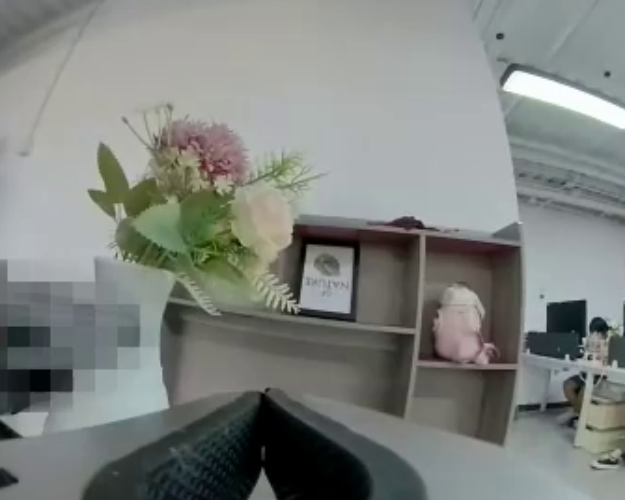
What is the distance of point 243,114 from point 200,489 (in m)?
0.831

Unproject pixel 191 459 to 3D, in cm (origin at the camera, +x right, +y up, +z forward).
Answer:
(-3.1, -5.9, 6.3)

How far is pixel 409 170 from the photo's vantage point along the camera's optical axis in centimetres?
72.0

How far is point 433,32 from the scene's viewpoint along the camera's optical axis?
0.854 metres

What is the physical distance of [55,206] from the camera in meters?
0.672

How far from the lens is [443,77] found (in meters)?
0.802

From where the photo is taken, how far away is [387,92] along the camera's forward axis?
773mm

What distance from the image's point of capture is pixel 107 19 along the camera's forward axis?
86.6cm

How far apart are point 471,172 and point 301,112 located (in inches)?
19.40

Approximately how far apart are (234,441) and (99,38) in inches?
60.20

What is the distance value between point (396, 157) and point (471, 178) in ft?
0.705

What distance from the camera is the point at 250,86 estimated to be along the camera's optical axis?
0.762m

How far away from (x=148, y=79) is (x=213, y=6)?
1.414 ft

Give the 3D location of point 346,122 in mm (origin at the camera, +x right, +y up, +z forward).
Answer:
(99, 349, 743)

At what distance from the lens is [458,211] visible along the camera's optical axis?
27.72 inches

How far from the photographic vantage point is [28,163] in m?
0.701

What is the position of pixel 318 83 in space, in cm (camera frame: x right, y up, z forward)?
(3.0, 49.4, 77.1)

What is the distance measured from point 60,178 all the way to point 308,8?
1074mm
